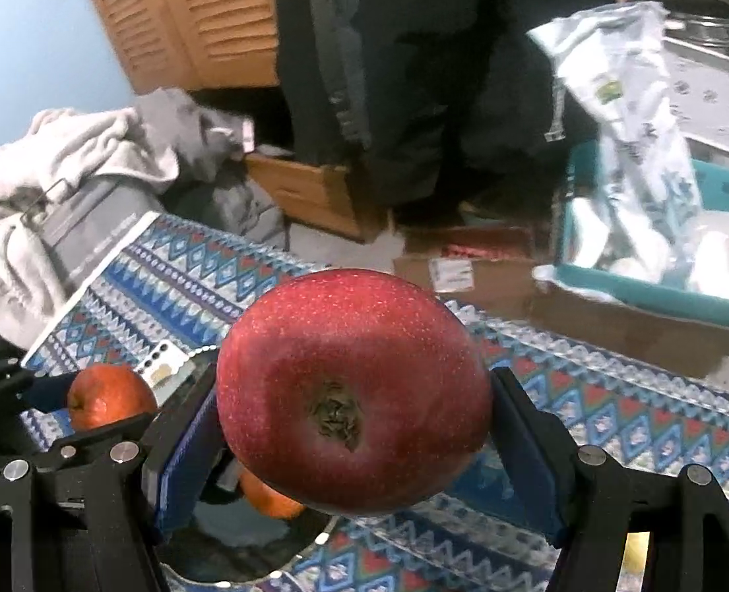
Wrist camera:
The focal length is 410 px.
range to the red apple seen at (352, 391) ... 0.081 metres
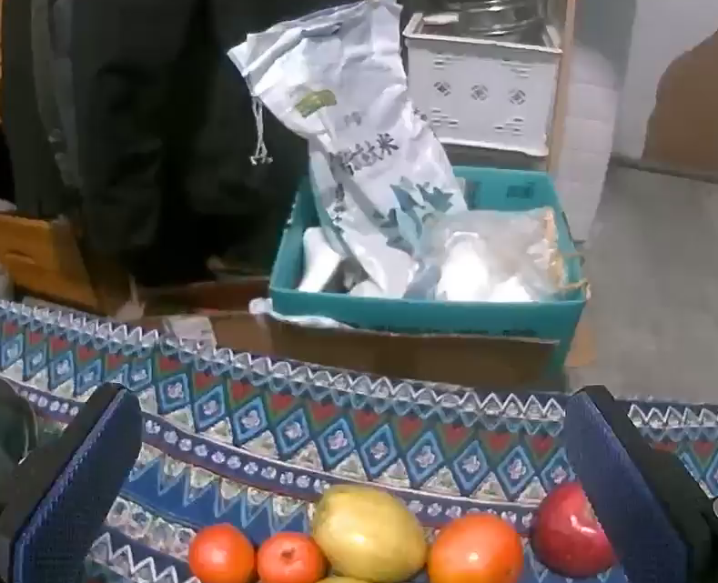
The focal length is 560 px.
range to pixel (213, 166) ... 0.740 metres
